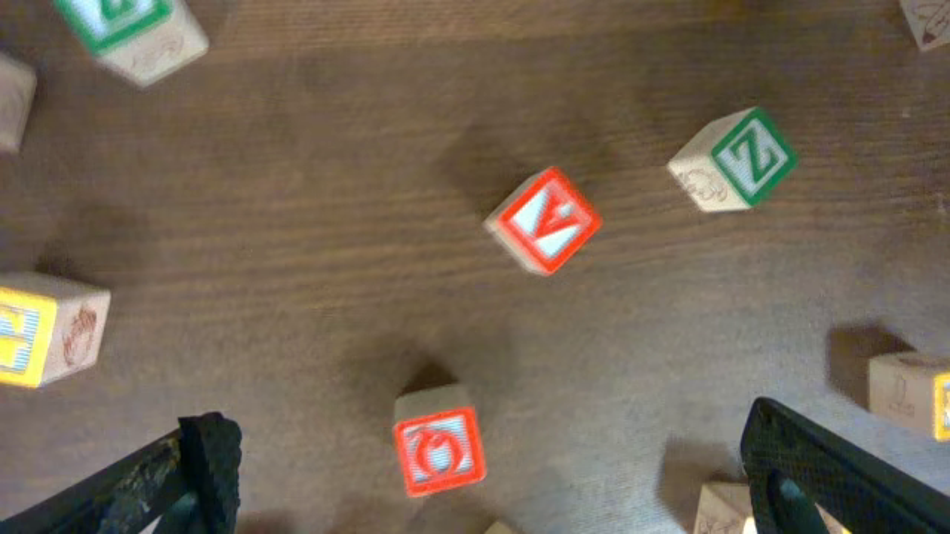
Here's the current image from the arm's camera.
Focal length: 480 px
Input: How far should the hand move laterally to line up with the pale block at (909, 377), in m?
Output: right by 0.200 m
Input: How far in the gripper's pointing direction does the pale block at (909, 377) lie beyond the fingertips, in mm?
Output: 105 mm
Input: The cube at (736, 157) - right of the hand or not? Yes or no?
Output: yes
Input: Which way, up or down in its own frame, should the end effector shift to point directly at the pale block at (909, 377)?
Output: down
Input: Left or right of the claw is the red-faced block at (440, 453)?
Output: left
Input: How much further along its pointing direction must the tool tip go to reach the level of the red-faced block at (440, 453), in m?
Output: 0.062 m
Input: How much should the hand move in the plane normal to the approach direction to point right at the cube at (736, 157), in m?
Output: right by 0.106 m; up by 0.027 m
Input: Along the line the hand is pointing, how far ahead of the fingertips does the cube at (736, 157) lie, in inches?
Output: 4.8 in
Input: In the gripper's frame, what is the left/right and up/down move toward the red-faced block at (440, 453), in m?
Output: left by 0.013 m; down by 0.071 m
